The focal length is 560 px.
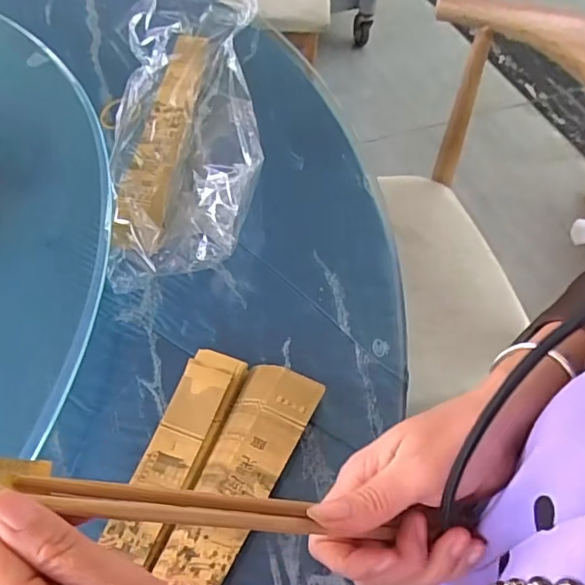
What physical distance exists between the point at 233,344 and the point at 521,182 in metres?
1.47

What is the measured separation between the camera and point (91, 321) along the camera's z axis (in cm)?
41.8

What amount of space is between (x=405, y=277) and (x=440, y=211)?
0.17 metres

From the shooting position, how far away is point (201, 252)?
428 millimetres

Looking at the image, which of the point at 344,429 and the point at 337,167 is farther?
the point at 337,167

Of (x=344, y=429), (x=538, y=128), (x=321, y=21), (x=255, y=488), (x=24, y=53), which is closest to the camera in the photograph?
(x=255, y=488)

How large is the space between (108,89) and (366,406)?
1.410 ft

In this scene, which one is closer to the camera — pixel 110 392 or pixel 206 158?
pixel 110 392

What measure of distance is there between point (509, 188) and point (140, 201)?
1388 millimetres

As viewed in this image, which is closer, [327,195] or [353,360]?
[353,360]

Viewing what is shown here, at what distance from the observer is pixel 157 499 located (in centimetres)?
22.5

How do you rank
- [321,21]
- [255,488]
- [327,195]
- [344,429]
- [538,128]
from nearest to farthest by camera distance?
1. [255,488]
2. [344,429]
3. [327,195]
4. [321,21]
5. [538,128]

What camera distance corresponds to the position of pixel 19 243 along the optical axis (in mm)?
468

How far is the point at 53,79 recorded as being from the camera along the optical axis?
0.56 meters

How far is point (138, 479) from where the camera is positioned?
327 millimetres

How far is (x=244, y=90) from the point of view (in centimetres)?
58.0

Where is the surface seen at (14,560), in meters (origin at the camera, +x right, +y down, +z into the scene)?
(-0.098, 0.094, 0.179)

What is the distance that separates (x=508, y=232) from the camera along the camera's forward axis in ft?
5.03

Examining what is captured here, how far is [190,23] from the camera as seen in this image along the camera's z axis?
1.850 ft

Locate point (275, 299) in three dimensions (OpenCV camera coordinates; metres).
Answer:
(-0.015, 0.007, 0.433)

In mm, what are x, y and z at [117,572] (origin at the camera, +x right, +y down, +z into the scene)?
(-63, 101, 187)

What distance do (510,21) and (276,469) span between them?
0.71 m

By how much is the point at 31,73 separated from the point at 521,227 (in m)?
1.29
